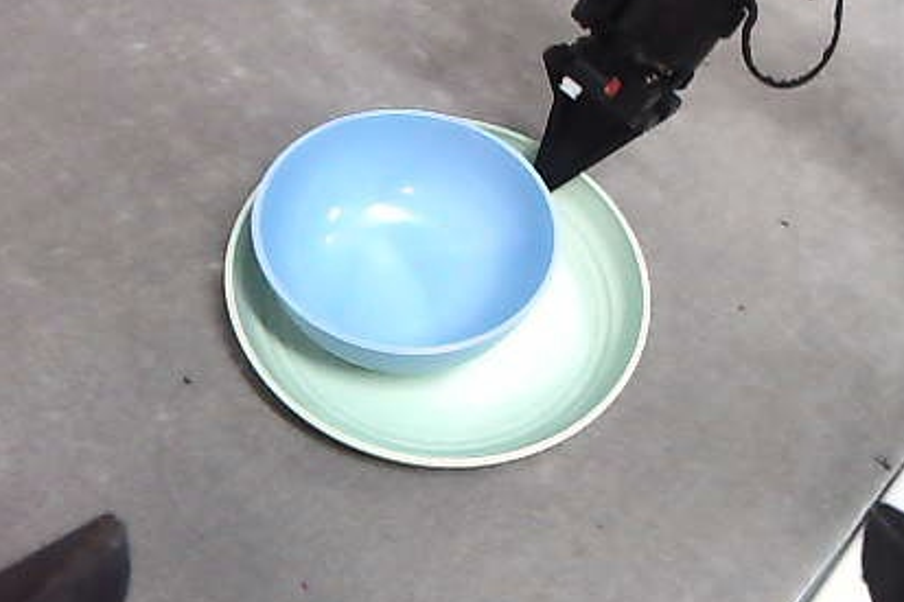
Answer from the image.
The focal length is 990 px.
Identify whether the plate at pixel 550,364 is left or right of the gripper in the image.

right

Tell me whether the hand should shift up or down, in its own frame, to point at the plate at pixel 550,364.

down

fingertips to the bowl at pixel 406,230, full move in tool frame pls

left 5.0 centimeters, then down 7.5 centimeters, then forward 38.6 centimeters

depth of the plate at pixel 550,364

48.2 centimeters

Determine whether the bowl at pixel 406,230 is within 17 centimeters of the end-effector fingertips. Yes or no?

no

